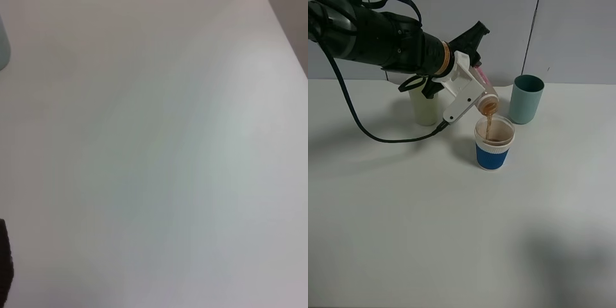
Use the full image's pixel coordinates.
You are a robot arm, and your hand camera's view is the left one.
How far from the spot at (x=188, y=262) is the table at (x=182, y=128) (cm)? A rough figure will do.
roughly 15 cm

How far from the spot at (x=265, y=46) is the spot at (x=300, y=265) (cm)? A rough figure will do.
roughly 30 cm

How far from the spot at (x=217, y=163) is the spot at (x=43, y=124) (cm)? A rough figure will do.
roughly 18 cm

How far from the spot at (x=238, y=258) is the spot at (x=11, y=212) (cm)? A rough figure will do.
roughly 19 cm

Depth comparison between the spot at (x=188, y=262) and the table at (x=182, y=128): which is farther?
the table at (x=182, y=128)

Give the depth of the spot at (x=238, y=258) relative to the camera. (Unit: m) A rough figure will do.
roughly 0.31 m

